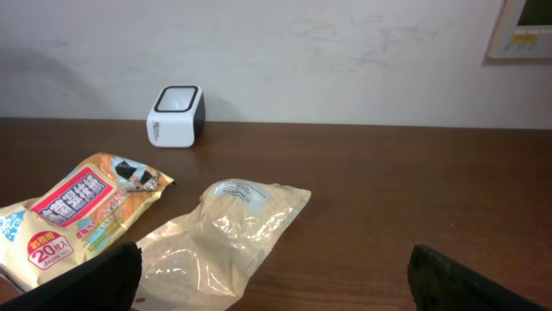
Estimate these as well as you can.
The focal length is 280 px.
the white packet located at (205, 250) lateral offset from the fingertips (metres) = left by 0.071
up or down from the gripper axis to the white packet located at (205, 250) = down
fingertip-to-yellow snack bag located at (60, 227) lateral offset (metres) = left by 0.226
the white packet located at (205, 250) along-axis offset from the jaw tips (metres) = 0.148
